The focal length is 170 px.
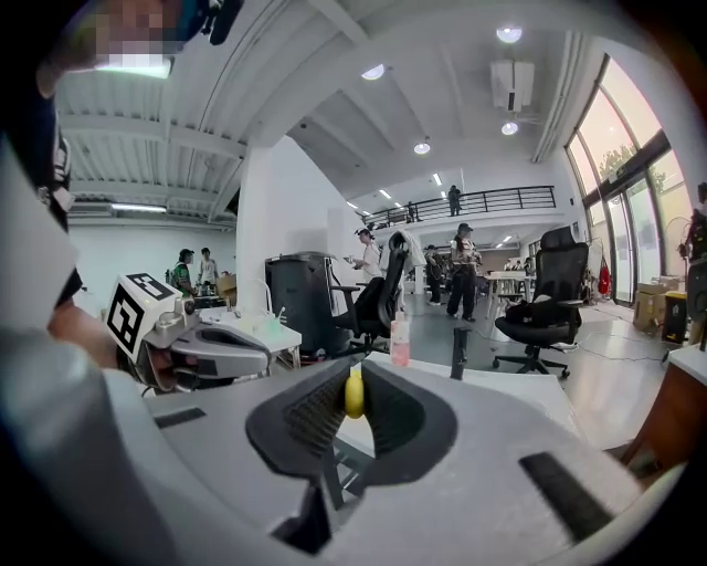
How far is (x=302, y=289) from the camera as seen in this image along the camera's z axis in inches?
57.16

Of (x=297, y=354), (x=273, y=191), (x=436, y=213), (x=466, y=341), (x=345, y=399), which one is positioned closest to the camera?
(x=345, y=399)

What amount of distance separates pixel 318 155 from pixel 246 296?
19.321 feet

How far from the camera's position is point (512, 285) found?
150.6 centimetres

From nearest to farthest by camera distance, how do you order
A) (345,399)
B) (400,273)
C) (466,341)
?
(345,399)
(466,341)
(400,273)

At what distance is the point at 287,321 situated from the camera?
4.798 ft

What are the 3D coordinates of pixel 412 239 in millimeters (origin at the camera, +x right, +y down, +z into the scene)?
(427, -298, 1266)

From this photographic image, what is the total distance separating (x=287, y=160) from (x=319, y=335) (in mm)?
3043

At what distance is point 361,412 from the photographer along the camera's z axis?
88mm

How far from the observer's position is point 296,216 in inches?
108.79

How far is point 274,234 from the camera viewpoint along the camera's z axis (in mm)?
2369

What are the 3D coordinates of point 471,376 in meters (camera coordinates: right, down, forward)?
(0.376, 0.335, 0.443)

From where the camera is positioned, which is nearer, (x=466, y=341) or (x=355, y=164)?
(x=466, y=341)

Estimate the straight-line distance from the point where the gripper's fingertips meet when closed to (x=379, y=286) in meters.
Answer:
1.198

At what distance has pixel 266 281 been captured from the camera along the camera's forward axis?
1581 mm

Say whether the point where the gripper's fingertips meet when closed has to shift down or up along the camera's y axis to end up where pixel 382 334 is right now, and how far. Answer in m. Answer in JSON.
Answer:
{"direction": "down", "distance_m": 0.411}

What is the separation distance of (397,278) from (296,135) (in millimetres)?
5664

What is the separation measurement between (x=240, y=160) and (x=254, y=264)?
4.855 feet

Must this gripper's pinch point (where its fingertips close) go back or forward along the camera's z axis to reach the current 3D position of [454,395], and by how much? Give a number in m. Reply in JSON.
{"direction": "back", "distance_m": 0.052}

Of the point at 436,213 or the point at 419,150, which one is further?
the point at 436,213

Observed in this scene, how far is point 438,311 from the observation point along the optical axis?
11.146 ft

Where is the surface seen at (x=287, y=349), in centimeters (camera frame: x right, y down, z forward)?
(-39.7, 40.9, 83.8)

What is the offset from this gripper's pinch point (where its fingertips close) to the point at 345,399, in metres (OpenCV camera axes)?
(-0.002, 0.029, -0.011)

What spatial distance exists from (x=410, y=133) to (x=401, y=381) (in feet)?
20.726

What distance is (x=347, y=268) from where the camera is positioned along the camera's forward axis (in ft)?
9.309

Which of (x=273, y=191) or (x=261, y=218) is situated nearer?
(x=261, y=218)

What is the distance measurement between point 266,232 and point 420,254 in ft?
4.982
